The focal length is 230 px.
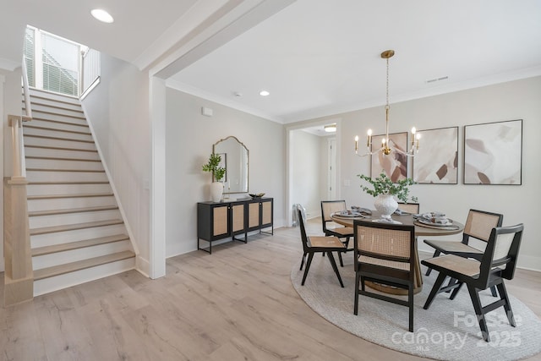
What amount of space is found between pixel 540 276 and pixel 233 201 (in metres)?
4.26

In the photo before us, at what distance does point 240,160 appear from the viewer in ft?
15.4

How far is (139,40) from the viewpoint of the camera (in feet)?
7.99

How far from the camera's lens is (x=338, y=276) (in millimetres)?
2572

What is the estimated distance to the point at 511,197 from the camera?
3234mm

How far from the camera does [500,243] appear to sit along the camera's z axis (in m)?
1.73

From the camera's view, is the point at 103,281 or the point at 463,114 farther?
the point at 463,114

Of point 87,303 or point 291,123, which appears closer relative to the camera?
point 87,303

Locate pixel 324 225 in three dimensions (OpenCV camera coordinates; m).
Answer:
(0.80, 0.67, 3.49)

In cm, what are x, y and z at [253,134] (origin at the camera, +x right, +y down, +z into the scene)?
(-37, -100, 504)

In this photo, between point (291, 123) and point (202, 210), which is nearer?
point (202, 210)

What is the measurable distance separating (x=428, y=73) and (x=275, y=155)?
3273 millimetres

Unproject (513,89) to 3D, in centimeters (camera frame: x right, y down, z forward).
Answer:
(336, -126, 322)

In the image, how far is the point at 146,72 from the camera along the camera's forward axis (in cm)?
288

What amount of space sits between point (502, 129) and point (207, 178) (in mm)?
4497

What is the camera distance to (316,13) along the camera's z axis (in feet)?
6.78

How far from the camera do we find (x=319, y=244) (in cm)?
270

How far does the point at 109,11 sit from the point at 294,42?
172 cm

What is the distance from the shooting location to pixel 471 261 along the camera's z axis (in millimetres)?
2154

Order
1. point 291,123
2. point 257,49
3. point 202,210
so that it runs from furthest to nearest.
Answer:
point 291,123, point 202,210, point 257,49

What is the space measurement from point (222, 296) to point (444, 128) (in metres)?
4.02

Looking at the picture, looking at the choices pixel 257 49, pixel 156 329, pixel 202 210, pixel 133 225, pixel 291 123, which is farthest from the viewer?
pixel 291 123

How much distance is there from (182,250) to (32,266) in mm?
1696
